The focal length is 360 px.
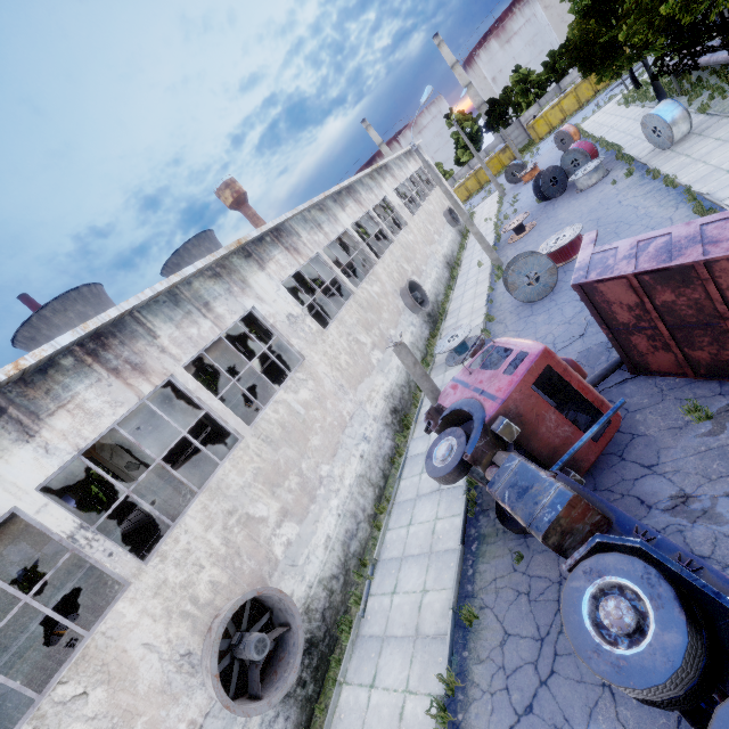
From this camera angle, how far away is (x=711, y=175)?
13.9 m

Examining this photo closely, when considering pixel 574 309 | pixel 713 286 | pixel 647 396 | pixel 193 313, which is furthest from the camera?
pixel 574 309

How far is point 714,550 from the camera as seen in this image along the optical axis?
5848 mm

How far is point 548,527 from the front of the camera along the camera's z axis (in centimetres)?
482

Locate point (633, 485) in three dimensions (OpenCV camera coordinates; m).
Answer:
(5.51, 2.48, 7.46)

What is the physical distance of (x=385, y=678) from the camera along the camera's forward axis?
8109 millimetres

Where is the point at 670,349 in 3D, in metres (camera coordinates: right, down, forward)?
(6.81, -0.34, 8.12)

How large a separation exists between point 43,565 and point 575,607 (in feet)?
110

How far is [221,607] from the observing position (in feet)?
27.2

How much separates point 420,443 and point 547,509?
30.3 ft

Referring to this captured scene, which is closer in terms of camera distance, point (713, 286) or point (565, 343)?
point (713, 286)

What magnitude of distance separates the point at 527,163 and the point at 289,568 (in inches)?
1900

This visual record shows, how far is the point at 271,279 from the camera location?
14195 millimetres

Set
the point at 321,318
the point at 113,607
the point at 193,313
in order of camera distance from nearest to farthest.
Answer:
the point at 113,607 → the point at 193,313 → the point at 321,318

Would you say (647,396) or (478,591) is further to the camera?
(647,396)

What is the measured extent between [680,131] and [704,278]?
17.3 m

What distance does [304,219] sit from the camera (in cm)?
1769

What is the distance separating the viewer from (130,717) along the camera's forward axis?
259 inches

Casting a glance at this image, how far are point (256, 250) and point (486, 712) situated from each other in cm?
1470

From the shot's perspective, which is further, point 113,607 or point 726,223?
point 113,607

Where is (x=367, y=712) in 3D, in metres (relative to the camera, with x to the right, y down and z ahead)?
(0.06, 7.48, 7.83)

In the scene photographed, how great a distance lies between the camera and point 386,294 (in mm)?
20219

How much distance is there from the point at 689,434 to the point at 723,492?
1.43 metres
